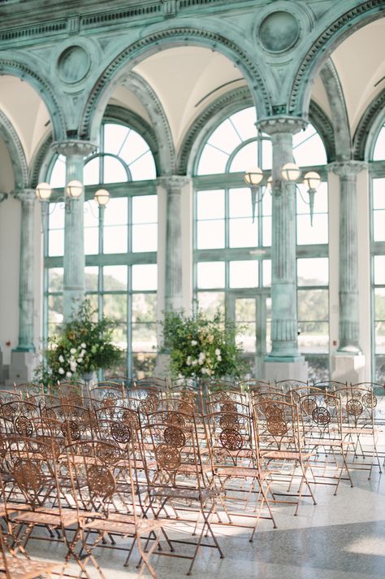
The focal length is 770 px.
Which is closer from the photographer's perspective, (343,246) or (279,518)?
(279,518)

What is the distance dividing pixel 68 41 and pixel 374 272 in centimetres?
899

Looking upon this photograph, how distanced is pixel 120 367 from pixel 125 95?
291 inches

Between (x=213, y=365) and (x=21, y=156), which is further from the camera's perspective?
(x=21, y=156)

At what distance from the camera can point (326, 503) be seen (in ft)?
23.7

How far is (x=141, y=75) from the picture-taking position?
62.2ft

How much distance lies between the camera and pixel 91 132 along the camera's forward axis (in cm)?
1555

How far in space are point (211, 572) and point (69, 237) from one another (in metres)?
11.0

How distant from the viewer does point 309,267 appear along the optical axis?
19484mm

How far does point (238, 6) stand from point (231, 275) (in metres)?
7.98

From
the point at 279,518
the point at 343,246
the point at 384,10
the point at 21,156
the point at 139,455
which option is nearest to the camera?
the point at 279,518

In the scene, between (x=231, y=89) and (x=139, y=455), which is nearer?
(x=139, y=455)

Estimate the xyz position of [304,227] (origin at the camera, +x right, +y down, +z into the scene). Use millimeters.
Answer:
(2860, -1580, 19547)

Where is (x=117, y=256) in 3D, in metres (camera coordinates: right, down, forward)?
(-2.12, -0.93, 21.69)

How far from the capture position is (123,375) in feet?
70.2

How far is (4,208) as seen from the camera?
2302cm

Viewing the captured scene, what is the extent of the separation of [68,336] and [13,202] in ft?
31.6

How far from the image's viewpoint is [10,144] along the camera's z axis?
21.7 meters

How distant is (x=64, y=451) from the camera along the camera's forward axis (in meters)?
7.06

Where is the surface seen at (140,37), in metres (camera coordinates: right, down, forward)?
(-1.00, -4.90, 14.95)

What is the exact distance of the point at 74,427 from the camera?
7.04m

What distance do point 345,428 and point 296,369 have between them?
3.06m

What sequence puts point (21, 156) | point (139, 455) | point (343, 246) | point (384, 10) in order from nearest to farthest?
point (139, 455) → point (384, 10) → point (343, 246) → point (21, 156)
